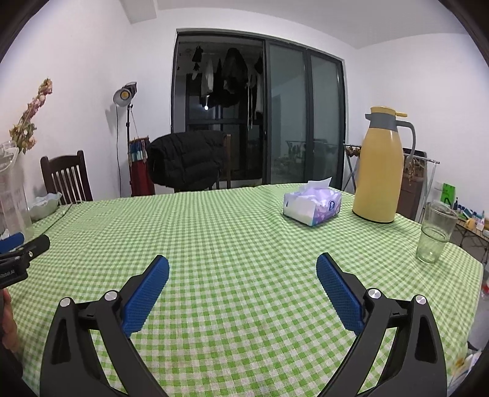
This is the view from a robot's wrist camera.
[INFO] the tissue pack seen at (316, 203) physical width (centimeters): 9.7
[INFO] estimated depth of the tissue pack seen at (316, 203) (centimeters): 38.2
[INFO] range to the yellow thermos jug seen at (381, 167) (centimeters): 37.4
